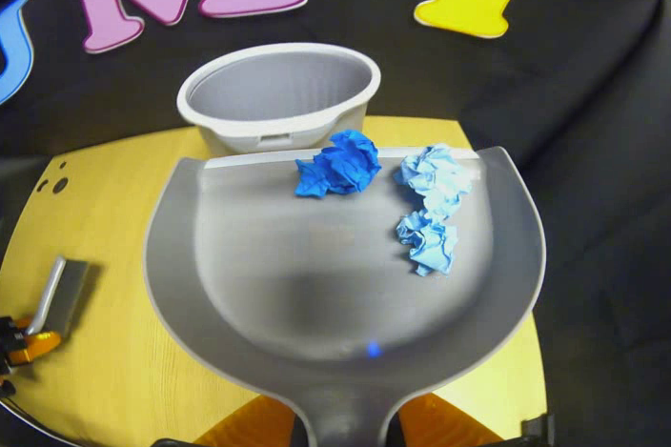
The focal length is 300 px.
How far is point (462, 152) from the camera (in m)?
0.176
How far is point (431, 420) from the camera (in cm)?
9.2
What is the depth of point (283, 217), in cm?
17.9
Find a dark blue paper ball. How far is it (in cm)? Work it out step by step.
Position in the image: (339, 165)
Opposite edges: (297, 166), (377, 160)
Size in the image = sqrt((377 - 297)^2 + (166 - 160)^2) = 80 px
Physical size: about 4.7 cm
Distance from the camera = focal length * physical size / size in the image = 300 * 4.7 / 80 = 17.6 cm
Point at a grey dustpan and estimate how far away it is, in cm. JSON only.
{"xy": [320, 295], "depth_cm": 16.2}
